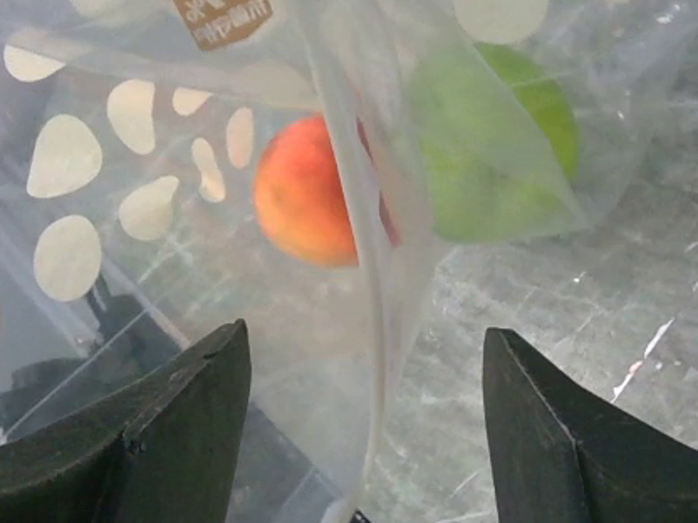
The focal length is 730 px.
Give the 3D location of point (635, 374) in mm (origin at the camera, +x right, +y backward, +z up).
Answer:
(145, -362, -57)

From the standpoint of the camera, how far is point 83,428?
0.092 meters

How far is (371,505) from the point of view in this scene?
1.516ft

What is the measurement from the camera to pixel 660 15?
34.3cm

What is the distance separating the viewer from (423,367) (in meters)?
0.434

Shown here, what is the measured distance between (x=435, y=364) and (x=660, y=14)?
225 mm

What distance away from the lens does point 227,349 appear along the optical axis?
129 mm

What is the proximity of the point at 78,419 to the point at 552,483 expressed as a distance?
0.060 metres

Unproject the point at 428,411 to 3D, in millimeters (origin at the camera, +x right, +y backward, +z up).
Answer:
(48, -433, -89)

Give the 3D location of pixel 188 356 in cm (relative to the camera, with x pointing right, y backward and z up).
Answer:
(-2.7, -12.4, -1.6)

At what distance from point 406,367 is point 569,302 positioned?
11.1 cm

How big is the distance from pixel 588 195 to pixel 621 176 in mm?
19

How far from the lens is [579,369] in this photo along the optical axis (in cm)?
37.8

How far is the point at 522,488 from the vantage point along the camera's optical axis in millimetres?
101

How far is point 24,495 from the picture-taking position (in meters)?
0.062

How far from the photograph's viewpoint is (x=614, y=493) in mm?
63
